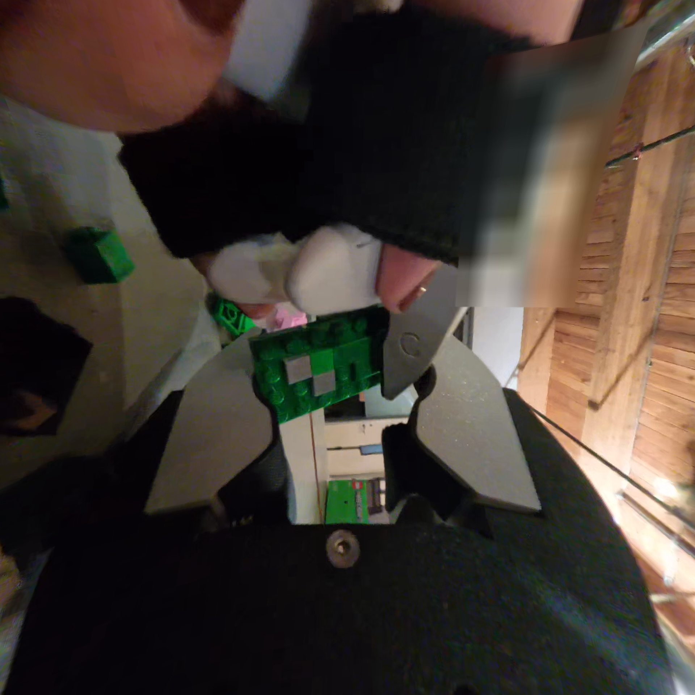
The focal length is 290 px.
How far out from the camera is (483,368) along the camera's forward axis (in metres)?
0.097

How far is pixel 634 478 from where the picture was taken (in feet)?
9.332

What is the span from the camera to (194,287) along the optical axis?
4.72 inches

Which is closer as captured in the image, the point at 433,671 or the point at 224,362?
the point at 433,671

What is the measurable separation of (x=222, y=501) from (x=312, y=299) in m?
0.048

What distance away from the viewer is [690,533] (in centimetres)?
237.8

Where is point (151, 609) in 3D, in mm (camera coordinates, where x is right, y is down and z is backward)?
(-29, 39, -43)

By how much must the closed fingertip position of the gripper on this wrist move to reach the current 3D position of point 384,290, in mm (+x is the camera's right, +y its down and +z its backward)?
(9, -2, 85)

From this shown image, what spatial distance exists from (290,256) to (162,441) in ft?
0.184

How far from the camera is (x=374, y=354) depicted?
103 mm

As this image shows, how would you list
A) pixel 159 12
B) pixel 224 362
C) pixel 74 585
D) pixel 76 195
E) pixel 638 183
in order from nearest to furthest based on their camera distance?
pixel 159 12 → pixel 74 585 → pixel 76 195 → pixel 224 362 → pixel 638 183

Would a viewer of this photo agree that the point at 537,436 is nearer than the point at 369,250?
No

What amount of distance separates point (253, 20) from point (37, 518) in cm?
9.0

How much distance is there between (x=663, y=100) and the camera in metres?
2.145

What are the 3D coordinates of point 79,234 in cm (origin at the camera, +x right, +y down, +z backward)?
(-6.1, -2.6, -6.6)

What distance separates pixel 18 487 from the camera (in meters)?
0.054

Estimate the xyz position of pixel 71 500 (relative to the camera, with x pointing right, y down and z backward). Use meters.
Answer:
(-0.060, 0.033, -0.063)

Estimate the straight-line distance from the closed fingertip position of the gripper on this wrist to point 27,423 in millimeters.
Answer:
110

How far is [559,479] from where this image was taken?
0.065 m

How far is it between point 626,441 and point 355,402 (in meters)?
2.979

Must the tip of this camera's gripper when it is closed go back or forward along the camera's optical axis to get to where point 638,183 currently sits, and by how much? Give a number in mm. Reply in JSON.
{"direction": "forward", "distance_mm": 2146}

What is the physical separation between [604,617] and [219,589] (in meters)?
0.060

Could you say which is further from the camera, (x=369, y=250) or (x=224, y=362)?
(x=224, y=362)

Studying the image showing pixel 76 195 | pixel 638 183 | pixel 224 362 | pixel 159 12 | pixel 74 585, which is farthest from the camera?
pixel 638 183

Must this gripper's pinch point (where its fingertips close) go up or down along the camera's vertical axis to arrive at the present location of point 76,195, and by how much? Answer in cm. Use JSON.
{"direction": "up", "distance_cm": 2.7}

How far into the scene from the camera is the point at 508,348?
3.963 meters
